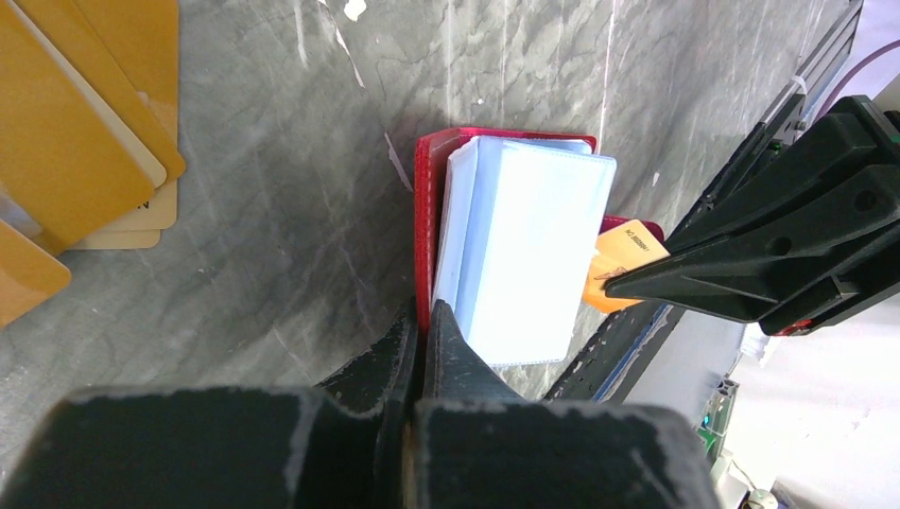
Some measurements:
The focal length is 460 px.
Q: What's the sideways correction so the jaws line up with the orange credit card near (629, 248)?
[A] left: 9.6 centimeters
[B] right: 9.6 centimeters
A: [B]
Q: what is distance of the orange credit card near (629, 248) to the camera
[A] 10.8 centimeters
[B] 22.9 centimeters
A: [B]
